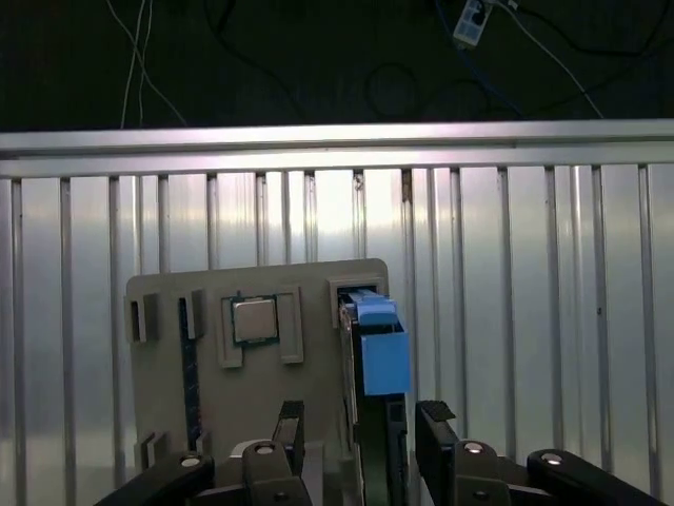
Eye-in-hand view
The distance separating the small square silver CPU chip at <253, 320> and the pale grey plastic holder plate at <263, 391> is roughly 6cm.
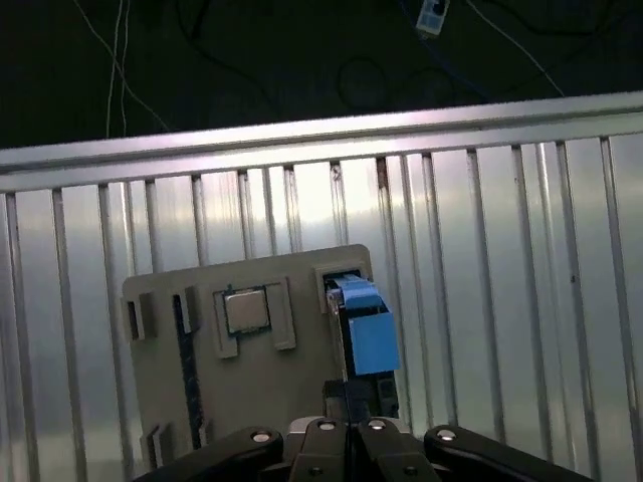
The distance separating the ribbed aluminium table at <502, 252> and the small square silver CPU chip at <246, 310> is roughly 23cm.
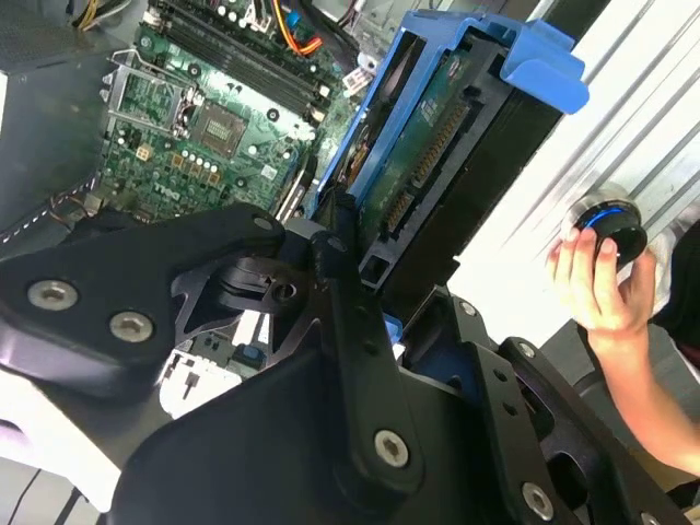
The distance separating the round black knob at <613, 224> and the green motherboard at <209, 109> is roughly 39cm.
